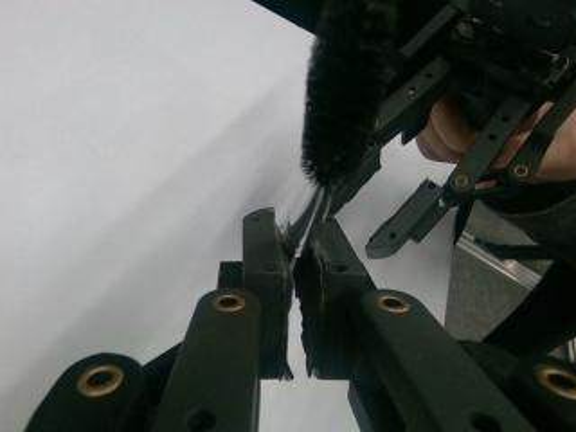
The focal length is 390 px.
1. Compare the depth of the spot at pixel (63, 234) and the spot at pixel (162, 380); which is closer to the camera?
the spot at pixel (162, 380)
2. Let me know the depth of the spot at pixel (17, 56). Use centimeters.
28.6 centimeters
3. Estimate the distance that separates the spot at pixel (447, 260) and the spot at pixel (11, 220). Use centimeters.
31.0 centimeters
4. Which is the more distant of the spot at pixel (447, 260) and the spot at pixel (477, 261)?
the spot at pixel (477, 261)
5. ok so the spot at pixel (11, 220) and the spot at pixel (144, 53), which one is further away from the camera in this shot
the spot at pixel (144, 53)
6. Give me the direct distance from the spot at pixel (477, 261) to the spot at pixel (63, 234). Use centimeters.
146.6 centimeters
